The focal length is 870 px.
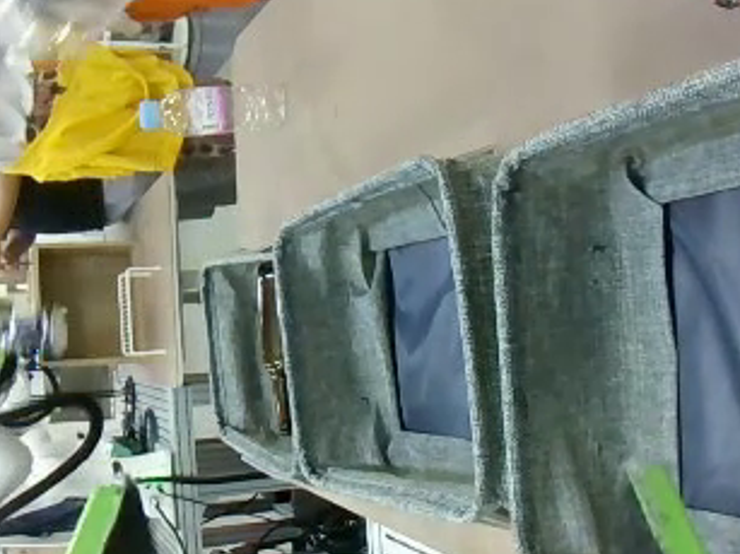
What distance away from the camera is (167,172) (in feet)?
8.571

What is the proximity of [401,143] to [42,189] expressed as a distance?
2403 mm

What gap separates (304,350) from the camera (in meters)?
0.732

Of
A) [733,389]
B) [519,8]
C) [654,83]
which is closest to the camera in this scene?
[733,389]

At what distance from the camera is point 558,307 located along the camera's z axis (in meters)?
0.450

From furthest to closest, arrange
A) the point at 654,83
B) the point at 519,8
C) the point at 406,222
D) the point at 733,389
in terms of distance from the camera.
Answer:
the point at 406,222 → the point at 519,8 → the point at 654,83 → the point at 733,389

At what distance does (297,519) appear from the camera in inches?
105.81

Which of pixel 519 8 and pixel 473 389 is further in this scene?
pixel 519 8

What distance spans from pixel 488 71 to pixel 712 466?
0.327 m

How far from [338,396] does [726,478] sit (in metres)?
0.401

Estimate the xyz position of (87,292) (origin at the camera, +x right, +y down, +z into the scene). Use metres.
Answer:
(-0.930, 0.053, 2.778)

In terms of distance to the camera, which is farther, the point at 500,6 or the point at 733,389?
the point at 500,6

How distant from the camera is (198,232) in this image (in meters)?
3.301

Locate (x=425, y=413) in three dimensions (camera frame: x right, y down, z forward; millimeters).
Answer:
(45, 109, 693)

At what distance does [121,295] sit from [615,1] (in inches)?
89.69

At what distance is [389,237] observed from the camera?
72.4cm

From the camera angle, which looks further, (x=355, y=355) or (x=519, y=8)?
(x=355, y=355)

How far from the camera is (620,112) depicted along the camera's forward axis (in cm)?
35.0

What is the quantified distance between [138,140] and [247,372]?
1747 millimetres

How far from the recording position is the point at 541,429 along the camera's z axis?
443 mm

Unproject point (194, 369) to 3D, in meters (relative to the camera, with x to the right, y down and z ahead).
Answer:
(-0.510, 0.270, 2.488)

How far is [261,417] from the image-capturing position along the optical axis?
40.85 inches

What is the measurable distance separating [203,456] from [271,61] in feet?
5.723
